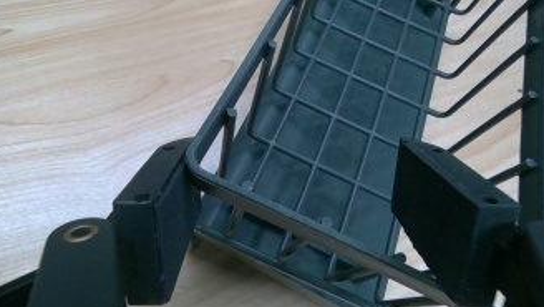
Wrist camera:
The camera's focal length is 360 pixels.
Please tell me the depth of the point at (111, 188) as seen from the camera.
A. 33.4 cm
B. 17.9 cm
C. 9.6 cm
B. 17.9 cm
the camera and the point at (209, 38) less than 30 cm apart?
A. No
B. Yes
B. Yes
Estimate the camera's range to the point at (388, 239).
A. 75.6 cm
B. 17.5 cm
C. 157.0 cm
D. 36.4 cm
B. 17.5 cm
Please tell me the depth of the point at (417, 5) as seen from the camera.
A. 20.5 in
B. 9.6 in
B. 9.6 in
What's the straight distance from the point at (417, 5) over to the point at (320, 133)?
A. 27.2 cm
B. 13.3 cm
B. 13.3 cm
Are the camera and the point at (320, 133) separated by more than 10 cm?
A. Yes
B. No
A. Yes
